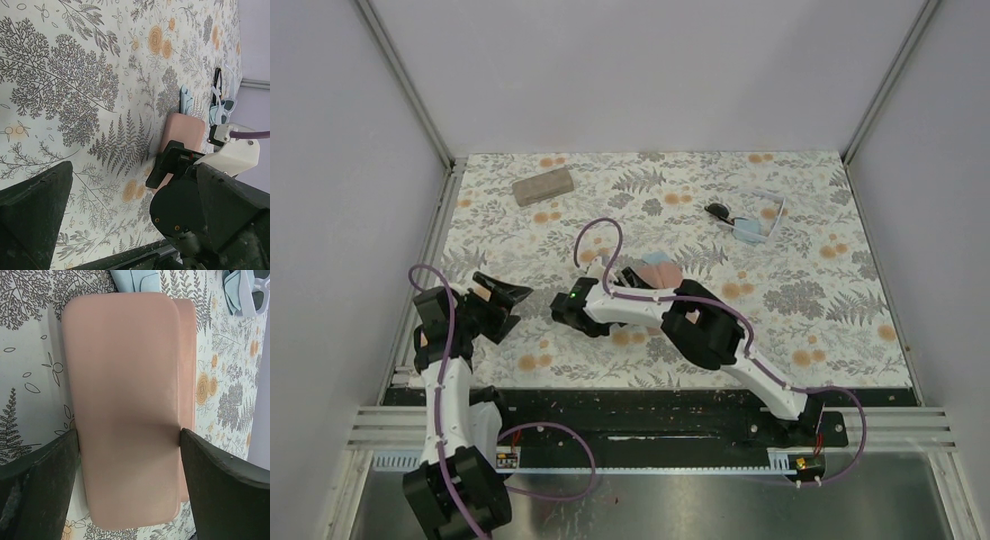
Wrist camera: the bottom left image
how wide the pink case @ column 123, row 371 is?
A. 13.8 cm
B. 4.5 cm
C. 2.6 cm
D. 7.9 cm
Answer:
D. 7.9 cm
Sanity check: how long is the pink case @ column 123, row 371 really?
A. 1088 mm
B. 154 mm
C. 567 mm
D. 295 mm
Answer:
B. 154 mm
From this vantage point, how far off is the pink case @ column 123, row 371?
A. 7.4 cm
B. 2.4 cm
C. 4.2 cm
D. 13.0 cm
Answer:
D. 13.0 cm
